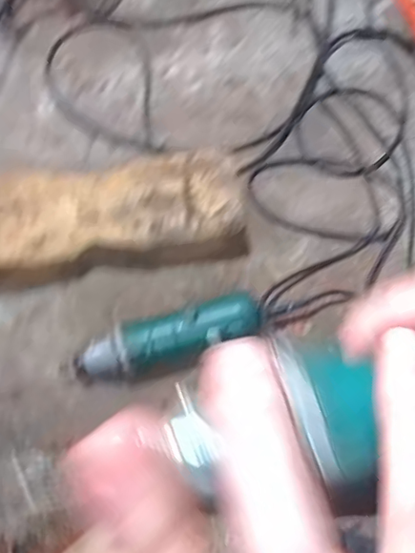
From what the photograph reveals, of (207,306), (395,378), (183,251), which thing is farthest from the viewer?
(183,251)

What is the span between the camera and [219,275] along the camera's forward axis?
660 mm

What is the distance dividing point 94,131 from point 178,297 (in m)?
0.248

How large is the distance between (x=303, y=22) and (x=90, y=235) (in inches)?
17.13

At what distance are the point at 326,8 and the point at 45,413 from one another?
2.127ft

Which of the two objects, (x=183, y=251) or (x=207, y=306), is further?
(x=183, y=251)

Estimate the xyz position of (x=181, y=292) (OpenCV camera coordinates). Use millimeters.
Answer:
(-29, 19, 659)

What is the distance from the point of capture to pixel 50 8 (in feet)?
2.767

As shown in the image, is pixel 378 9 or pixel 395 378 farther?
pixel 378 9

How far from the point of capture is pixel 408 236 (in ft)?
2.192

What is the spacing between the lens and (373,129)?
0.725 meters

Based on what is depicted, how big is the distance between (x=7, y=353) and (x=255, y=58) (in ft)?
1.606

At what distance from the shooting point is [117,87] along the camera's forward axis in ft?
2.533

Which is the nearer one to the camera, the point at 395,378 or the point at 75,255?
the point at 395,378

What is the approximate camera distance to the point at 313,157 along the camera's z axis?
2.360 ft

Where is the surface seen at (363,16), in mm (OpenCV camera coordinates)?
(212, -350, 784)

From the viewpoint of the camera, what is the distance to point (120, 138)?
2.400 ft

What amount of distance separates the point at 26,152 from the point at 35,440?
369 millimetres

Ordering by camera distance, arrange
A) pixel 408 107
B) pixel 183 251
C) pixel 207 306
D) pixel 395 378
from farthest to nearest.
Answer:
pixel 408 107
pixel 183 251
pixel 207 306
pixel 395 378

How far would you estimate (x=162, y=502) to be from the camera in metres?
0.112

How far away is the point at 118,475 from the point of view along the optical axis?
10.9cm

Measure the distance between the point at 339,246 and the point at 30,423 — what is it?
393mm

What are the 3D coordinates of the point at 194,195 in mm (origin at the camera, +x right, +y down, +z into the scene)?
(-13, -86, 628)
